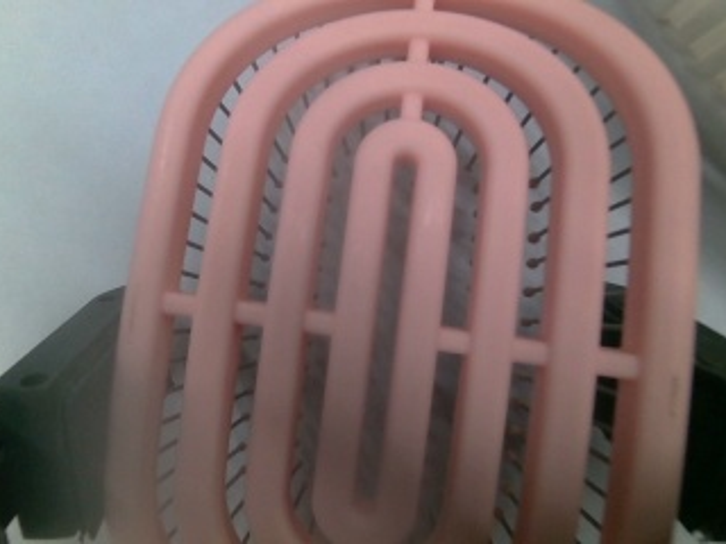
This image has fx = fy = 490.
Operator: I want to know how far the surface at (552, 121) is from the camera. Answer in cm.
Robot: around 7 centimeters
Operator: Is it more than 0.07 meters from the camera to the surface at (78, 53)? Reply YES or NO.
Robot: YES
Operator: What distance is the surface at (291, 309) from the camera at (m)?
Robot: around 0.07 meters
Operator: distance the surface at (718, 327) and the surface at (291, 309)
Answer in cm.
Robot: around 9 centimeters
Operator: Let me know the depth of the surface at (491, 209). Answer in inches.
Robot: around 3 inches
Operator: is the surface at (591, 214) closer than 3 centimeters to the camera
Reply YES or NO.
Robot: NO
